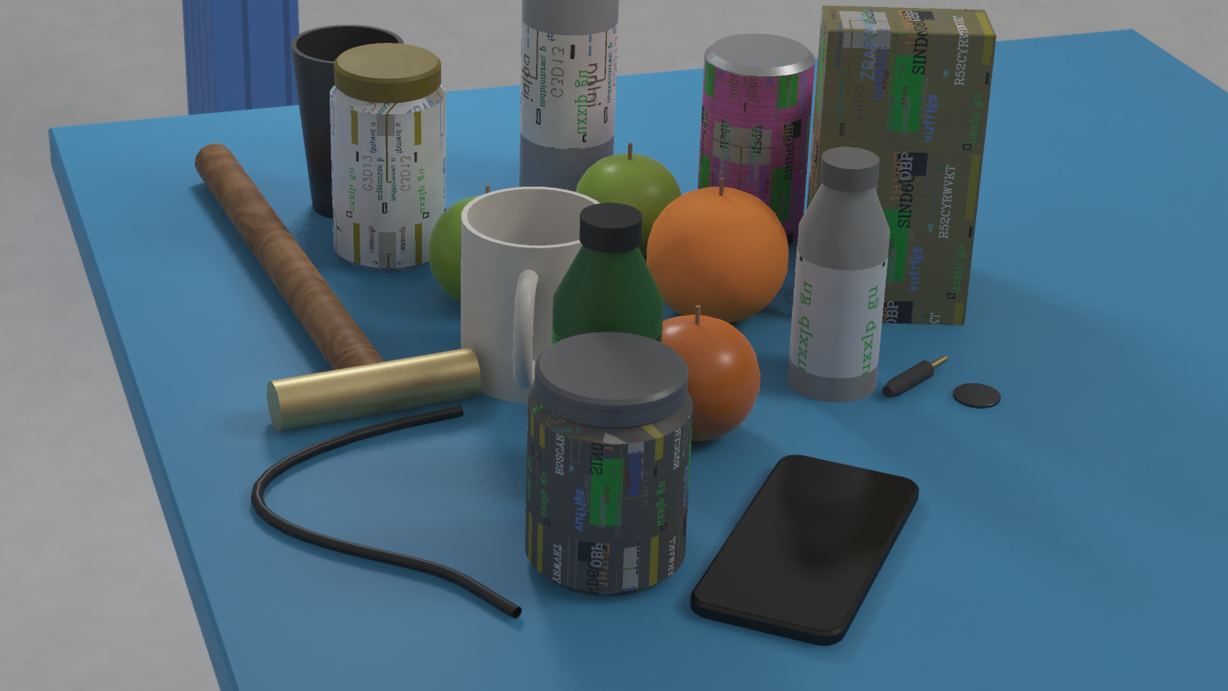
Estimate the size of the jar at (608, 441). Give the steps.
Physical span: about 12.3 cm
Edge pixels: (606, 595), (611, 332)
Span in the image = sqrt((611 - 606)^2 + (595 - 332)^2) = 263 px
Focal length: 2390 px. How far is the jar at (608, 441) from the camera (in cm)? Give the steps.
Depth = focal length * physical span / span in the image = 2390 * 12.3 / 263 = 111.8 cm
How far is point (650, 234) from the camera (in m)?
1.369
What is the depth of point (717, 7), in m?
4.388
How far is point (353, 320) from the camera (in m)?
1.323
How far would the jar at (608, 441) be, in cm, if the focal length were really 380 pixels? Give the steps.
Depth = focal length * physical span / span in the image = 380 * 12.3 / 263 = 17.8 cm
